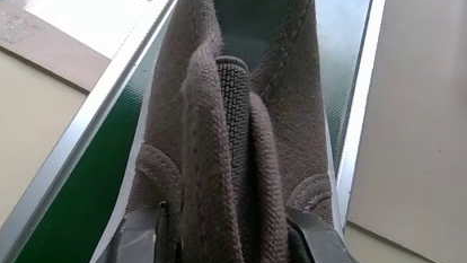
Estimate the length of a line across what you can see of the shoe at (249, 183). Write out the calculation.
Actual size ≈ 4.5 cm
Opposite edges: (133, 183), (329, 183)
Size in the image = 329 - 133 = 196 px
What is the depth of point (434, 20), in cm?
32.6
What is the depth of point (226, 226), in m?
0.071
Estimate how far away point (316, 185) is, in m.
0.102
